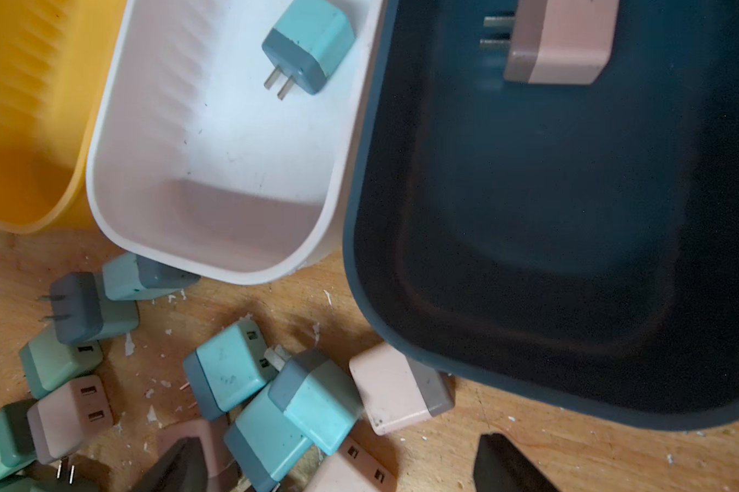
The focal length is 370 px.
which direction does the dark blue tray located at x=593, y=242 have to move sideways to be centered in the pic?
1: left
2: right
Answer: 1
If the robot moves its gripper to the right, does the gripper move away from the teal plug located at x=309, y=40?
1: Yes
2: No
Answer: 1
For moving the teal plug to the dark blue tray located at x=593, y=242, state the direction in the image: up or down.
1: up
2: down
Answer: 2
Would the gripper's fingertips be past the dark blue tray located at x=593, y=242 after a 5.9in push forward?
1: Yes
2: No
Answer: 1
